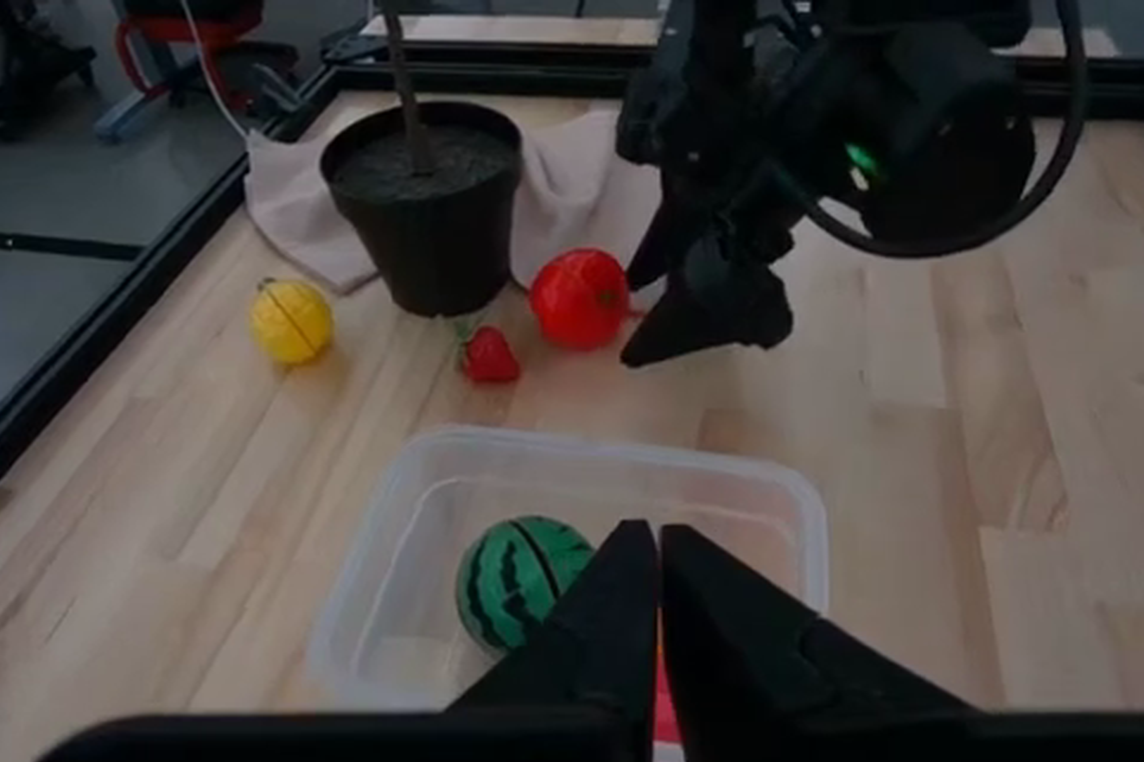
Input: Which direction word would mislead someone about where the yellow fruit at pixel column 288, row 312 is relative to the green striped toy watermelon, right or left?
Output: Right.
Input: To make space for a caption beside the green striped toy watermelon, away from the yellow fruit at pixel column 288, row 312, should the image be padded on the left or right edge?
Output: Right.
